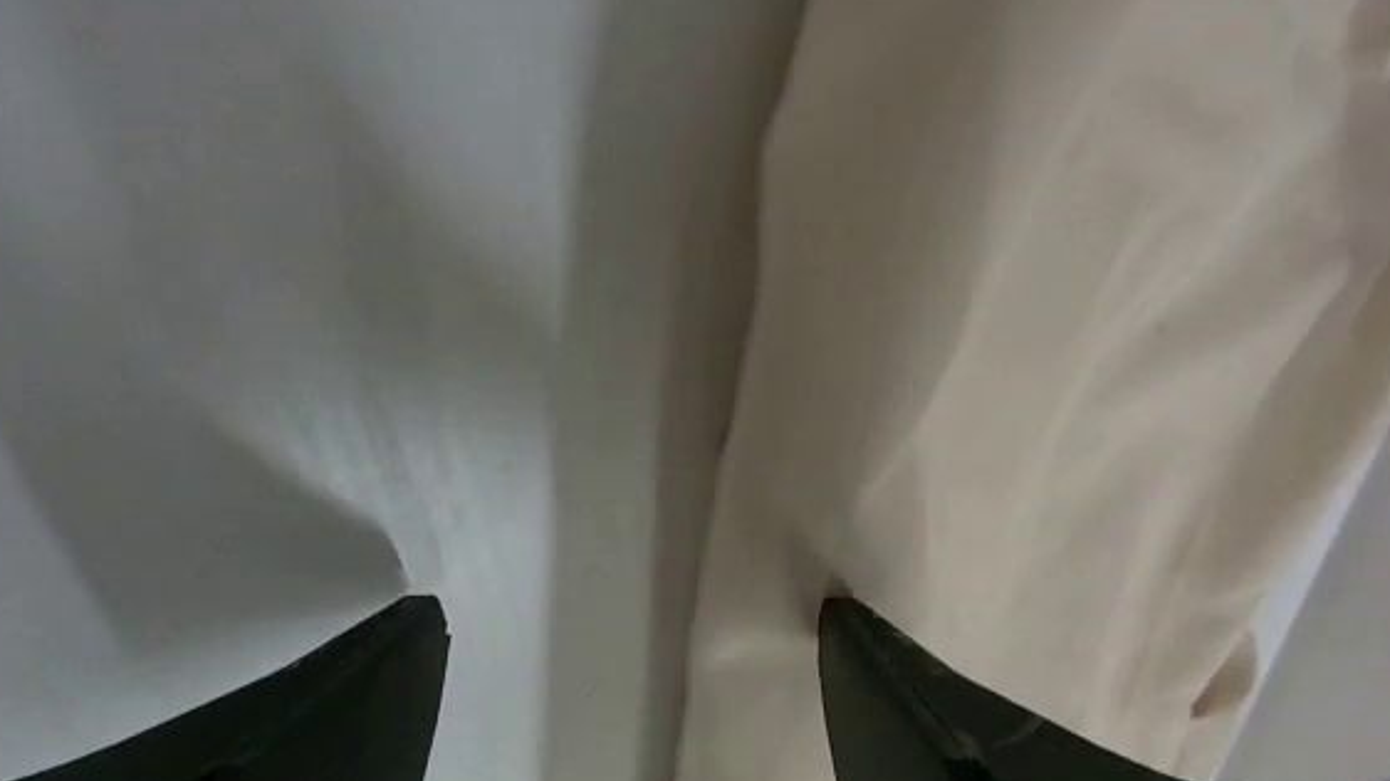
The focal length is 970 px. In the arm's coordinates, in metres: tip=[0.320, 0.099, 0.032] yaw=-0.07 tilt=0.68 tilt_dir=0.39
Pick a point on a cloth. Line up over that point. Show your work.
Cloth: at (1072, 278)
Where the gripper would land: (561, 539)
Gap right in the picture ≈ 0.089 m
Gap up in the picture ≈ 0.036 m
Picture right, in the arm's axes = (cos(yaw), sin(yaw)) = (cos(-0.07), sin(-0.07)) = (0.998, -0.070)
Picture up, in the arm's axes = (-sin(yaw), cos(yaw)) = (0.070, 0.998)
Move = gap right × picture right + gap up × picture up = 0.089 × (0.998, -0.070) + 0.036 × (0.070, 0.998) = (0.091, 0.030) m
Target = tip + move = (0.320, 0.099) + (0.091, 0.030) = (0.411, 0.129) m
Length of the move = √(0.091² + 0.030²) = 0.096 m
Lined up to begin with (within 0.02 m)? 0.096 ≥ 0.02, so no
